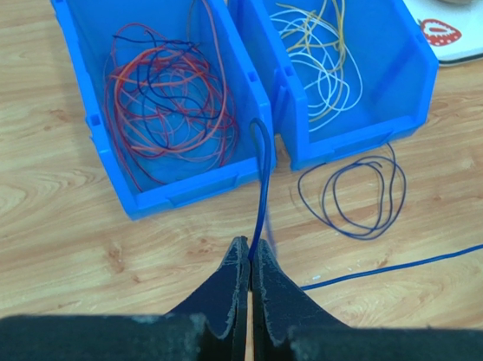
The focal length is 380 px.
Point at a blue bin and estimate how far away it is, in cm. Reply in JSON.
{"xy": [93, 11], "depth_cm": 39.7}
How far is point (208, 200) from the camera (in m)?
0.413
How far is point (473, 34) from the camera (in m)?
0.517
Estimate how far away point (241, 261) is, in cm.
11.7
